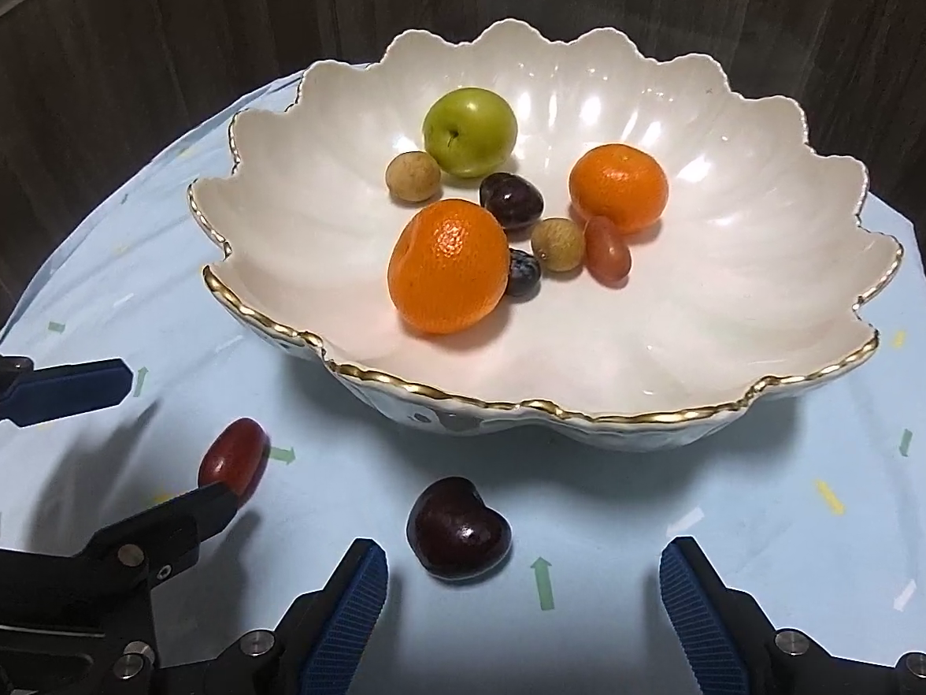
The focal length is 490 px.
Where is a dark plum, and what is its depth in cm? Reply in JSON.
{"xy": [509, 195], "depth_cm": 19.3}
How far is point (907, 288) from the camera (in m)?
0.213
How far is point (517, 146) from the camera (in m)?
0.249
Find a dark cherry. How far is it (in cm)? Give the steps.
Position in the image: (457, 537)
Edges: (420, 494), (489, 570)
Size in pixels = √((489 − 420)² + (570 − 494)²) = 103 px
Real size ≈ 2.9 cm
Distance = focal length × real size ÷ size in pixels = 490 × 2.9 ÷ 103 = 13.8 cm
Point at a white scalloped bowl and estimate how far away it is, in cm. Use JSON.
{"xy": [736, 306], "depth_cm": 18.8}
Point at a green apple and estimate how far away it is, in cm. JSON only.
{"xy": [469, 124], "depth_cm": 20.0}
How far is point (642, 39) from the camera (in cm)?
37.4
